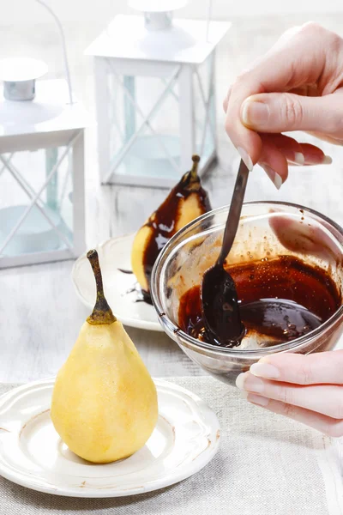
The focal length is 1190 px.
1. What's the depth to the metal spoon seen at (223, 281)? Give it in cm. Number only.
74.0
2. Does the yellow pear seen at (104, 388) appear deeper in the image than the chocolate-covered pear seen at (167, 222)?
No
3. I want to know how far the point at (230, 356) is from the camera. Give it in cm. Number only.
65.2
